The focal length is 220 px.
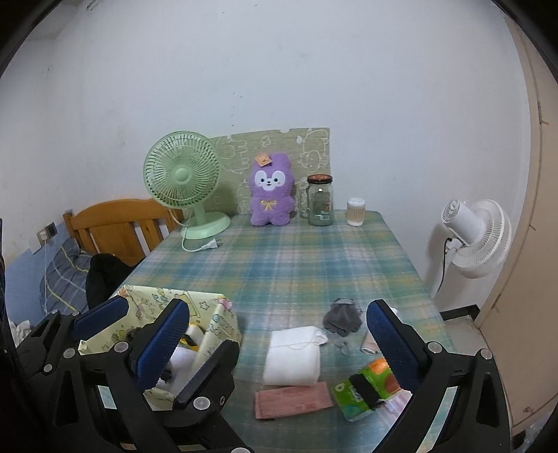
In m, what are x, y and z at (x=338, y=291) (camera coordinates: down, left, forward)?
(0.097, -0.115, 0.382)

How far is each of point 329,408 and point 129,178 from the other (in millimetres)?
983

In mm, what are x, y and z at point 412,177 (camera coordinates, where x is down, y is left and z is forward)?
(-215, -467, 616)

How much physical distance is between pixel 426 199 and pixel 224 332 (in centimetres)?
77.8

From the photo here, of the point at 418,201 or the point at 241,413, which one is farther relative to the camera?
the point at 418,201

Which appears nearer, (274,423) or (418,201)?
(274,423)

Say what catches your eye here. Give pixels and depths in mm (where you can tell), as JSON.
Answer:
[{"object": "white fan", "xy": [477, 237]}, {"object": "folded white towel", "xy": [293, 355], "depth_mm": 251}, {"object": "green tissue pack", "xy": [369, 388], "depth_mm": 184}, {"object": "pink cloth", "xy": [293, 399], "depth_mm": 210}, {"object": "yellow cartoon-print fabric box", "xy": [223, 324], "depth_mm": 243}]

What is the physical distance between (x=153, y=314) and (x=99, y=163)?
878mm

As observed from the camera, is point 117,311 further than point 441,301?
No

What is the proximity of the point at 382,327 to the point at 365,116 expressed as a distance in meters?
0.664

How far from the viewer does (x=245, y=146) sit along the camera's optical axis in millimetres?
644

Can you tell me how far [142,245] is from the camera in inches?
34.86

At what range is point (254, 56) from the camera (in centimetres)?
48.4

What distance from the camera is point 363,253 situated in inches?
18.89

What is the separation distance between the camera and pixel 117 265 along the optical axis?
775mm

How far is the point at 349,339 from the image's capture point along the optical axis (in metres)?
0.287

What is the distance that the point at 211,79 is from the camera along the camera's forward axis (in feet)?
1.739

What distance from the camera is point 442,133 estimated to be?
51.5cm
